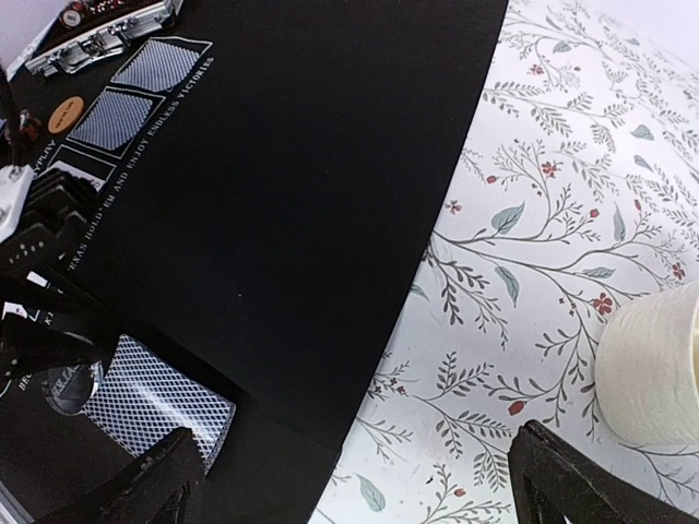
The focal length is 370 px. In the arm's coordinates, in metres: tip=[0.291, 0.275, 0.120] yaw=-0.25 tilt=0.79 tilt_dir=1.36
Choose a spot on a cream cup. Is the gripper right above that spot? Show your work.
Cream cup: at (653, 370)
Going straight down, the gripper lands at: (364, 418)
Offset right in the picture ~ 0.152 m
Offset up in the picture ~ 0.009 m
Picture right, in the arm's axes = (cos(yaw), sin(yaw)) = (cos(-0.25), sin(-0.25)) = (0.969, -0.247)
Picture up, in the arm's axes = (-sin(yaw), cos(yaw)) = (0.247, 0.969)
Move = offset right * picture right + offset up * picture up = 0.152 * (0.969, -0.247) + 0.009 * (0.247, 0.969) = (0.150, -0.029) m
New position = tip + move = (0.291, 0.275) + (0.150, -0.029) = (0.441, 0.246) m
Length of the move = sqrt(0.150**2 + (-0.029)**2) = 0.153 m
Lined up (within 0.02 m)? 0.153 >= 0.02, so no
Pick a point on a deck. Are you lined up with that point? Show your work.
Deck: at (156, 405)
Going straight down, the gripper lands at: (364, 418)
Offset right in the picture ~ -0.121 m
Offset up in the picture ~ 0.003 m
Picture right, in the arm's axes = (cos(yaw), sin(yaw)) = (cos(-0.25), sin(-0.25)) = (0.969, -0.247)
Picture up, in the arm's axes = (-sin(yaw), cos(yaw)) = (0.247, 0.969)
Move = offset right * picture right + offset up * picture up = -0.121 * (0.969, -0.247) + 0.003 * (0.247, 0.969) = (-0.117, 0.033) m
New position = tip + move = (0.291, 0.275) + (-0.117, 0.033) = (0.174, 0.308) m
Length of the move = sqrt((-0.117)**2 + 0.033**2) = 0.122 m
Lined up (within 0.02 m)? 0.122 >= 0.02, so no
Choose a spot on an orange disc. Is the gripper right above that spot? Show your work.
Orange disc: at (66, 112)
Going straight down, the gripper lands at: (364, 418)
Offset right in the picture ~ -0.302 m
Offset up in the picture ~ 0.269 m
Picture right, in the arm's axes = (cos(yaw), sin(yaw)) = (cos(-0.25), sin(-0.25)) = (0.969, -0.247)
Picture up, in the arm's axes = (-sin(yaw), cos(yaw)) = (0.247, 0.969)
Move = offset right * picture right + offset up * picture up = -0.302 * (0.969, -0.247) + 0.269 * (0.247, 0.969) = (-0.226, 0.335) m
New position = tip + move = (0.291, 0.275) + (-0.226, 0.335) = (0.065, 0.610) m
Length of the move = sqrt((-0.226)**2 + 0.335**2) = 0.404 m
Lined up (within 0.02 m)? 0.404 >= 0.02, so no
